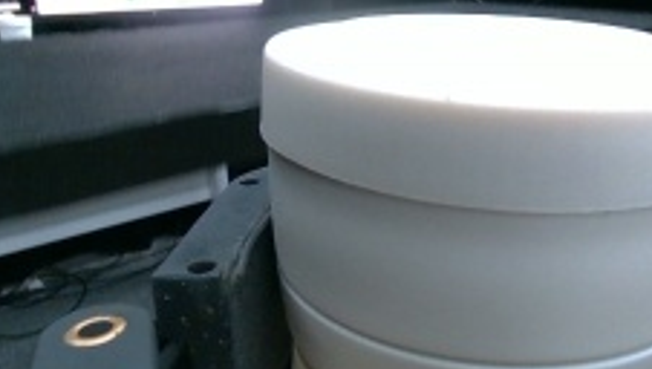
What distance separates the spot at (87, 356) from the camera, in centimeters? 6.8 centimeters.
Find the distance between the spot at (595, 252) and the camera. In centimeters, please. 5.6 centimeters.
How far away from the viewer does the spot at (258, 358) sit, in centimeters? 8.2 centimeters.
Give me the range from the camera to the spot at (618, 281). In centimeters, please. 5.7 centimeters.
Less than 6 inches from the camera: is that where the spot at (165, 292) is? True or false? True.
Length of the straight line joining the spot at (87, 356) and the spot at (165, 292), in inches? 0.4 inches.
